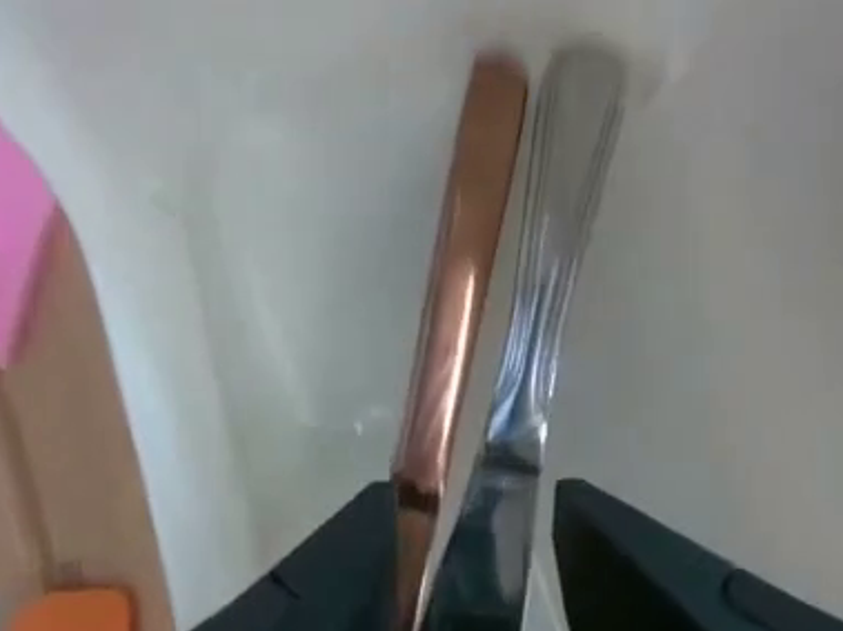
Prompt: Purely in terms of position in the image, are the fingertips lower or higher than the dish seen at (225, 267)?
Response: In the image, the fingertips appear lower than the dish seen at (225, 267).

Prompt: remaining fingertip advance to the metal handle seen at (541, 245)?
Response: That'd be 6.6 centimetres.

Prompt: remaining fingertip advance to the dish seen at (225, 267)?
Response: That'd be 9.0 centimetres.

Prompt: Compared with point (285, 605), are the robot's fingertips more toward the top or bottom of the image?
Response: The robot's fingertips are nearer the top of the image than point (285, 605).

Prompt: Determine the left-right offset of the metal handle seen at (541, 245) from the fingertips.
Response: 1.5 centimetres right, approximately.

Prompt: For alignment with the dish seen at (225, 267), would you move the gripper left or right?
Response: Should be left.

